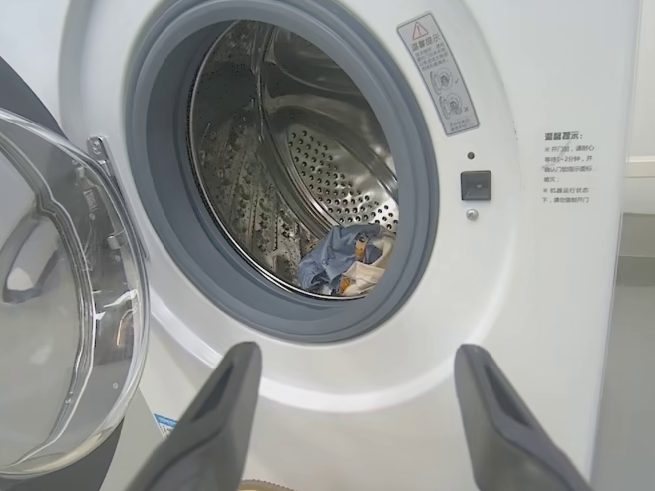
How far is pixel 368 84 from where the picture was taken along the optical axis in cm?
36.8

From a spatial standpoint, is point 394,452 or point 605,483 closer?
point 394,452

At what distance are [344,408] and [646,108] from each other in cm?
92.3

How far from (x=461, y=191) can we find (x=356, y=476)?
365 millimetres

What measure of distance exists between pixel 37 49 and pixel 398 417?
1.650ft

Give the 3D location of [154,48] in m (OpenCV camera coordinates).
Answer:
(-0.152, -0.173, 0.444)

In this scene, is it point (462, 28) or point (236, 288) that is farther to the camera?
point (236, 288)

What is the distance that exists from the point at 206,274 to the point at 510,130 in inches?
14.26

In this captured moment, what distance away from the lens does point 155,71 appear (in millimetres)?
460

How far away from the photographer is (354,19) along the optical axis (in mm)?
359

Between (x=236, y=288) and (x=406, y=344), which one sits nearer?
(x=406, y=344)

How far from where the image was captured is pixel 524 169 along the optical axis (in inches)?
12.78

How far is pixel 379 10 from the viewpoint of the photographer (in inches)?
13.51

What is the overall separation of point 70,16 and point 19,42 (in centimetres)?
7.9

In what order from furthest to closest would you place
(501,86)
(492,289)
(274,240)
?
(274,240) → (492,289) → (501,86)

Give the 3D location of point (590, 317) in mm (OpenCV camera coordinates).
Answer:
(189, 51, 343)

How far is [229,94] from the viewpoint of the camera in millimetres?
693

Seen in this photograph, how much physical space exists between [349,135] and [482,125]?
425mm

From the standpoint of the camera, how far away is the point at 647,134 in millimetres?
1019

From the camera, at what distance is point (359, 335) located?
489mm

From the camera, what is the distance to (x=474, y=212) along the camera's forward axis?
372 mm

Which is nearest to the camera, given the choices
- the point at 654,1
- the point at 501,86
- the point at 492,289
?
the point at 501,86

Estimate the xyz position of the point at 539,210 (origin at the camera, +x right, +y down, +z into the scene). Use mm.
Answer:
(144, -24, 331)
